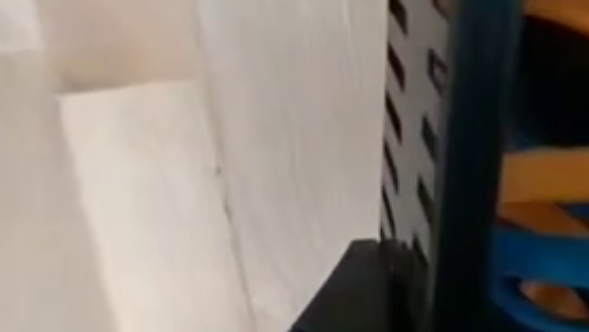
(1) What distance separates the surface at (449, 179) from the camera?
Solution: 0.060 m from the camera.
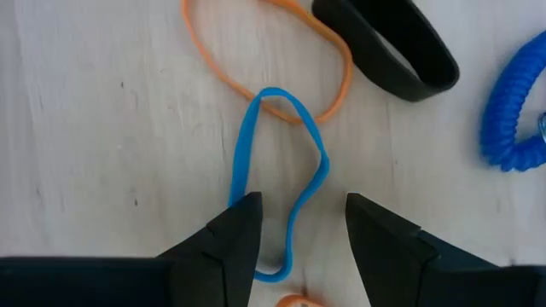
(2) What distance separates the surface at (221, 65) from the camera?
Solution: 0.104 m from the camera.
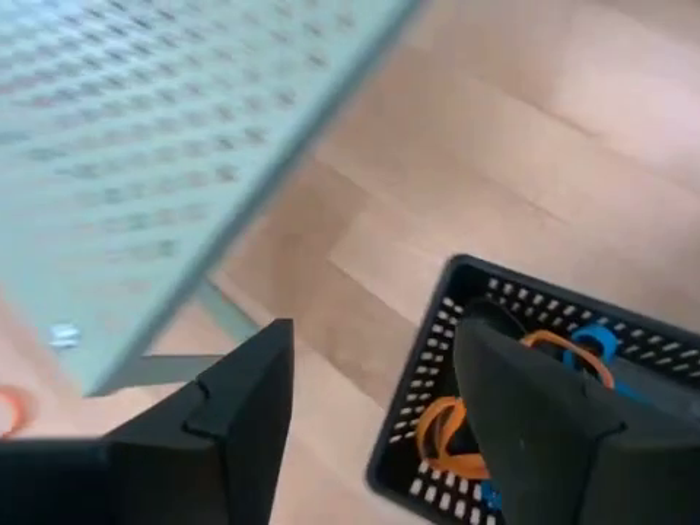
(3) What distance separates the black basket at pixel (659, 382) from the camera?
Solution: 0.232 m from the camera.
